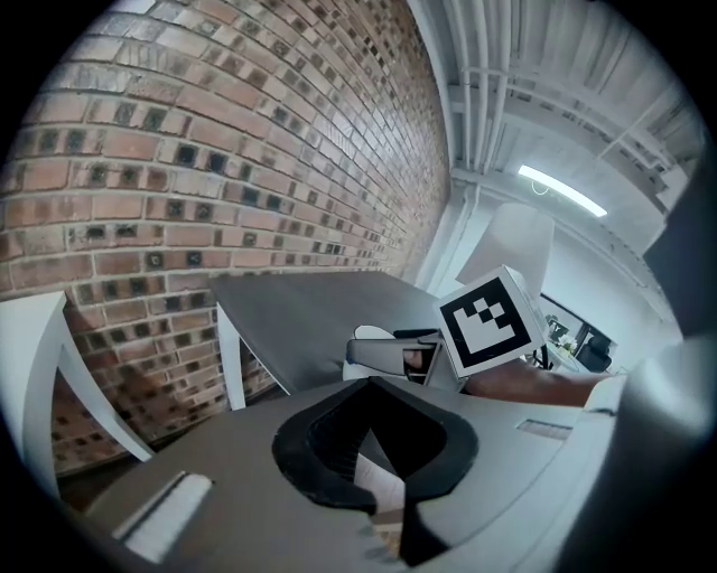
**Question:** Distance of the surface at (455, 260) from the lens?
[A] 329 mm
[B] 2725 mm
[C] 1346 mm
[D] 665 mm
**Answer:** B

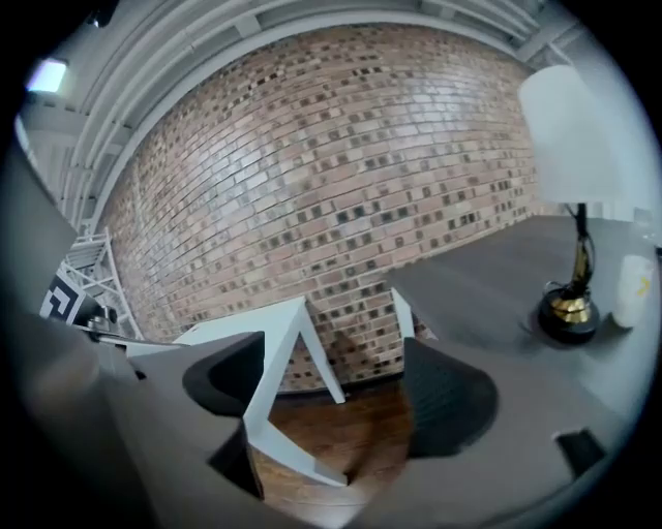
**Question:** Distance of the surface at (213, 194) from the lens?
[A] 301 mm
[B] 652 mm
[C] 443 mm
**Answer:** B

